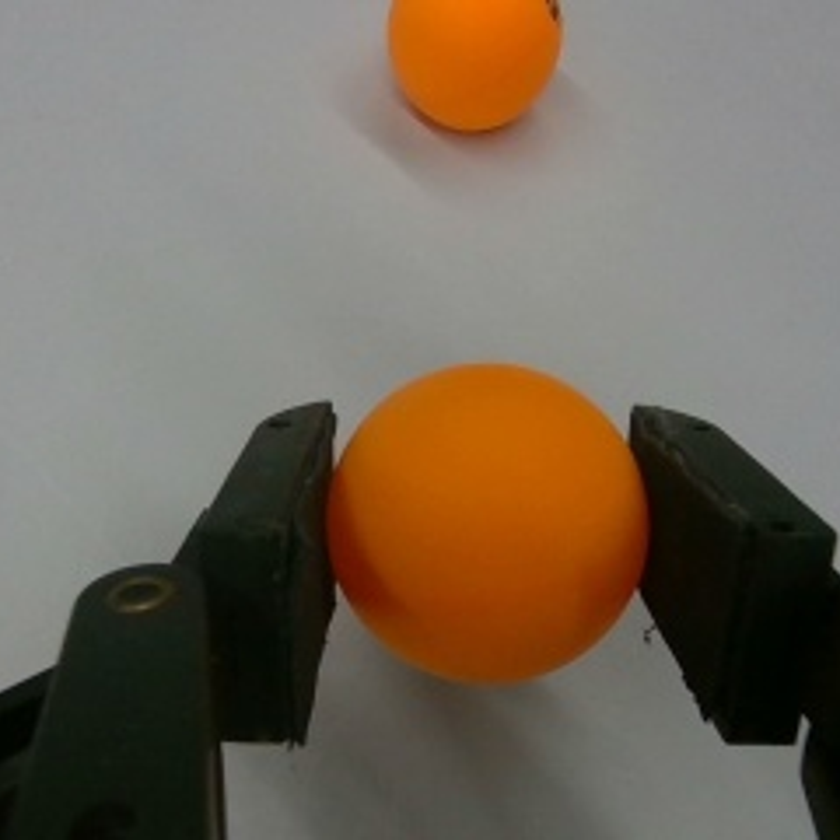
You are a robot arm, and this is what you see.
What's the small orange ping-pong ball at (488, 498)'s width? Probably around 35 mm.
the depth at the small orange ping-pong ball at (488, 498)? About 77 mm.
